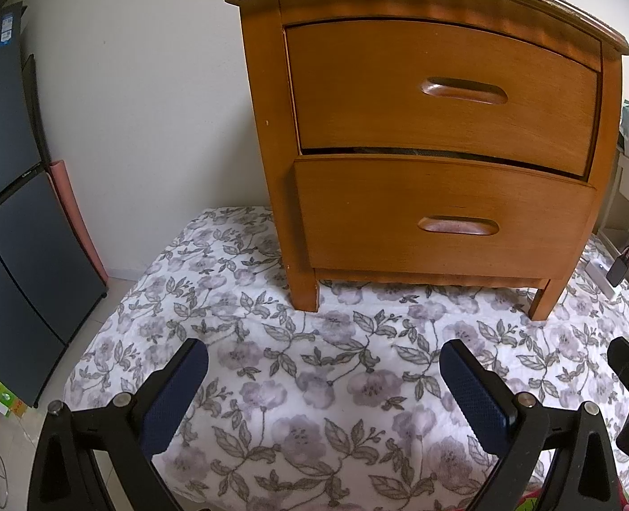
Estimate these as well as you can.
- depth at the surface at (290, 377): 36.7 cm.
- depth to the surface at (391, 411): 30.7 cm.
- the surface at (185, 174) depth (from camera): 82.5 cm.
